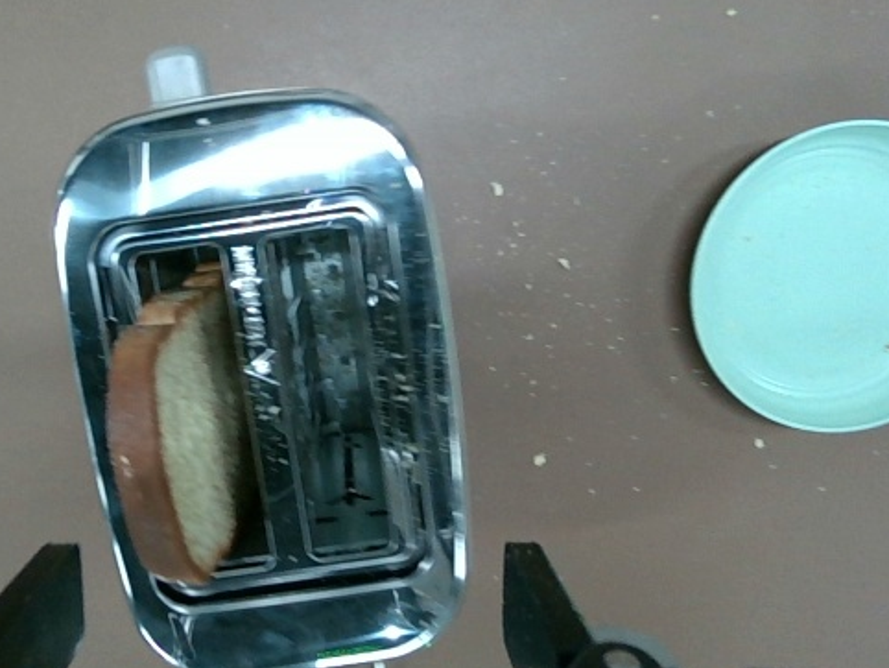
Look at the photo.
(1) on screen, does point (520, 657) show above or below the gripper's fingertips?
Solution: below
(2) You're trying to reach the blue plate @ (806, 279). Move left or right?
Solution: right
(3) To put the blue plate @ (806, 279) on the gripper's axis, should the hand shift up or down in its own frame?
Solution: up
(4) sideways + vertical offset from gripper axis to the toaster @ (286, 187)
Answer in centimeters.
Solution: 1.0 cm to the left, 9.1 cm up
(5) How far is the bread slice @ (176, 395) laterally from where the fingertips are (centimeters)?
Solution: 4.9 cm to the left
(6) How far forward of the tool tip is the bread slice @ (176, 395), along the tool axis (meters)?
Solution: 0.097 m
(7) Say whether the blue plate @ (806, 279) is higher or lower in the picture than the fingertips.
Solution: higher
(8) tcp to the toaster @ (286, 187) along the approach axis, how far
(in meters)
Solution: 0.119 m
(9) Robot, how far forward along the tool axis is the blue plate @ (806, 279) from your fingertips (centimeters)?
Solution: 30.4 cm
